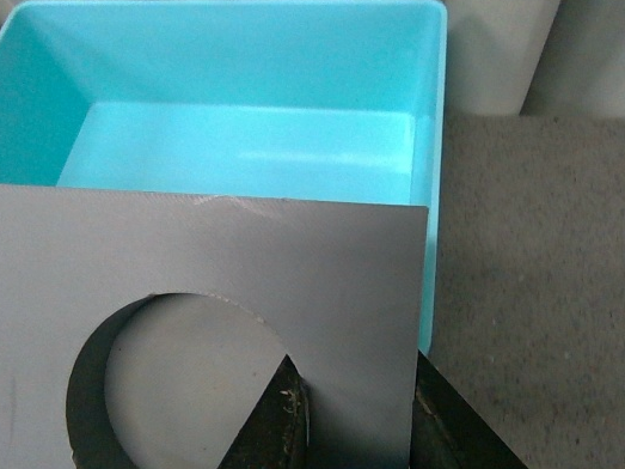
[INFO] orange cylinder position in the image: no orange cylinder visible
[INFO] the round-recess gray cube at pixel (206, 263) depth value: 8.8 cm
